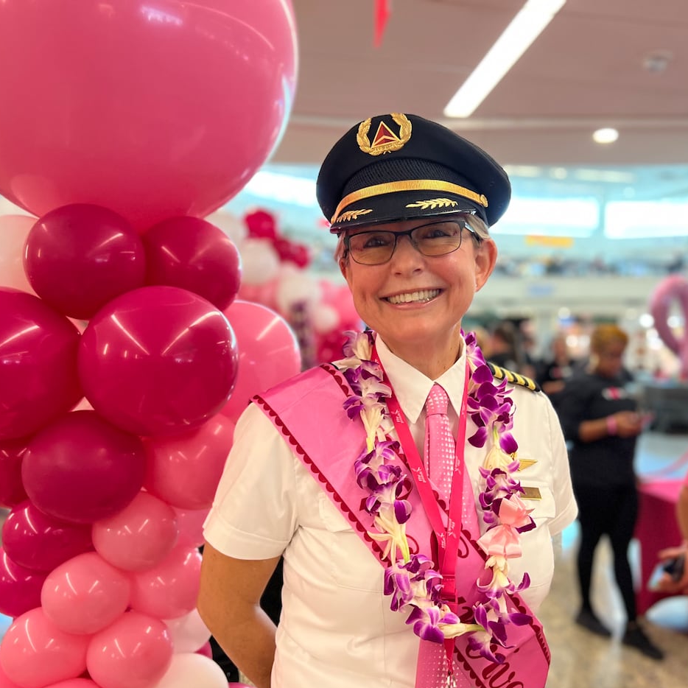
Set the gripper width for the magenta balloon seen at (x=158, y=362): how wide is it, in mm? The magenta balloon seen at (x=158, y=362): about 173 mm.
the gold braid on cap hat band vs the light pink balloon seen at (x=259, y=353), which is further away Farther: the light pink balloon
What depth does the camera see the magenta balloon seen at (x=158, y=362) at, in mm? 923 mm, roughly.
